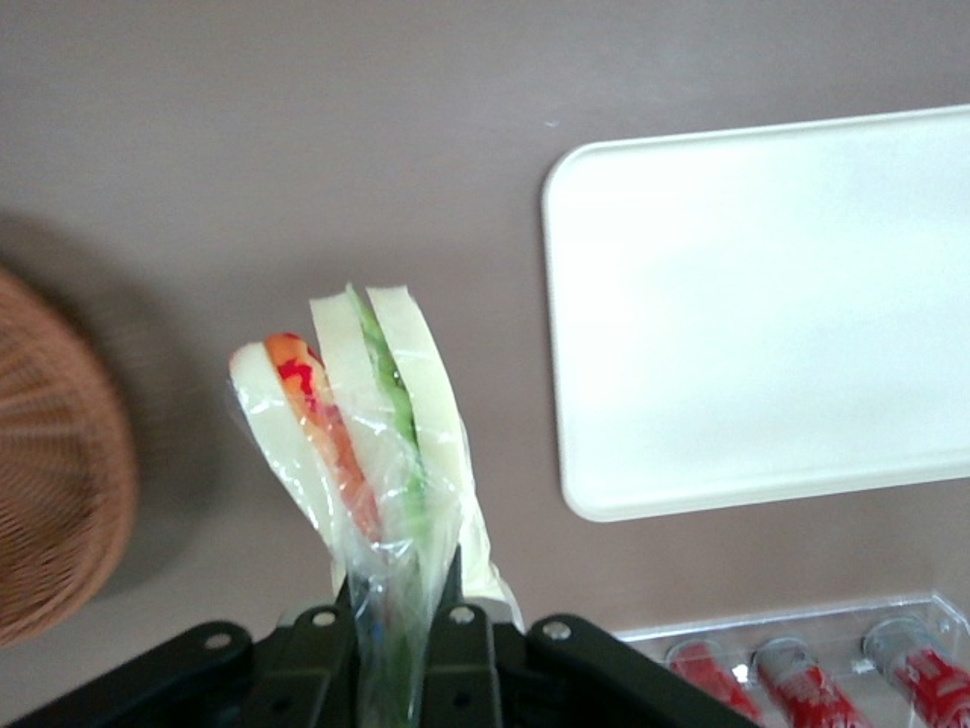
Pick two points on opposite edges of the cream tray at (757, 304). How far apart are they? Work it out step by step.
True span ≈ 27.5 cm
Opposite edges: (748, 129), (786, 500)
Span in pixels = √((786 − 748)² + (500 − 129)²) = 373 px
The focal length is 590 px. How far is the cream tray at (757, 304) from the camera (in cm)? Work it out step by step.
Depth = focal length × true span ÷ span in pixels = 590 × 27.5 ÷ 373 = 43.5 cm
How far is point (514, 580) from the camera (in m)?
0.465
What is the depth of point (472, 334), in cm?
40.1
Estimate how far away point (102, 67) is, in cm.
33.7
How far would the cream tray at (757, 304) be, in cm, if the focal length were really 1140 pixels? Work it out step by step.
Depth = focal length × true span ÷ span in pixels = 1140 × 27.5 ÷ 373 = 84.0 cm
